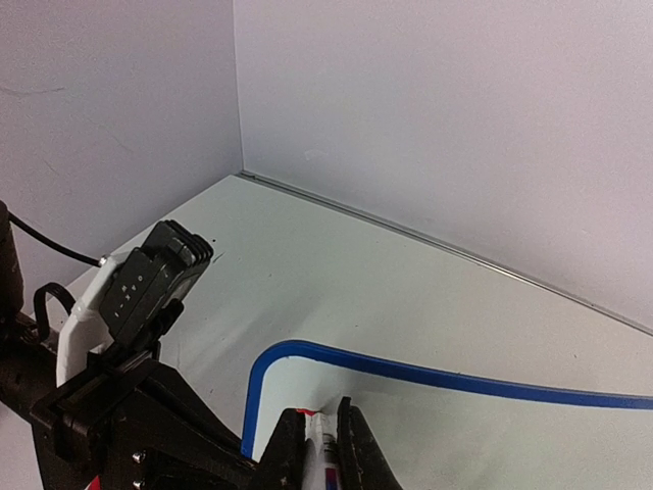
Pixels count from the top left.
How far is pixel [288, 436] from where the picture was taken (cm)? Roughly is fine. 8
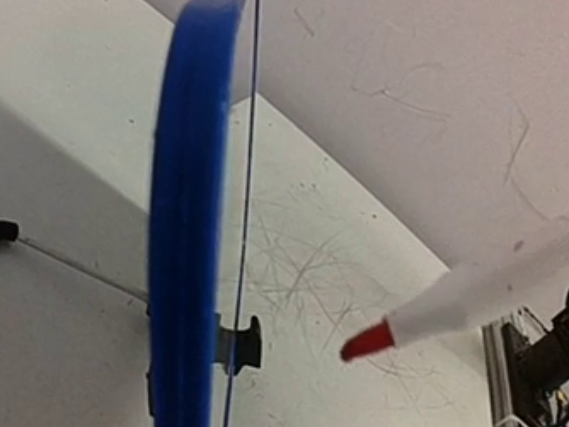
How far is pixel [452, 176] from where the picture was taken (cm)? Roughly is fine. 78
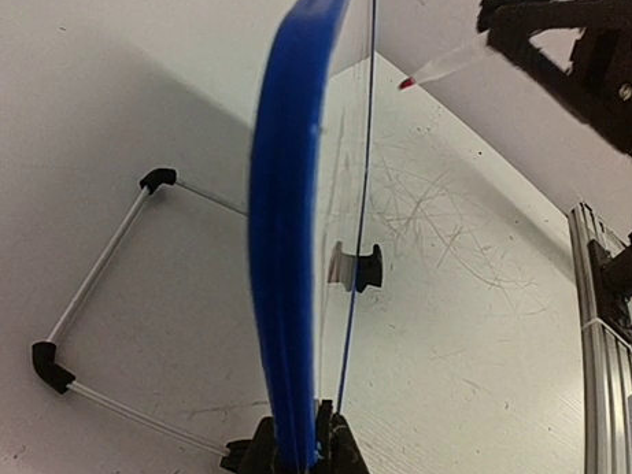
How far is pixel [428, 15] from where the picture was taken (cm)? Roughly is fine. 68
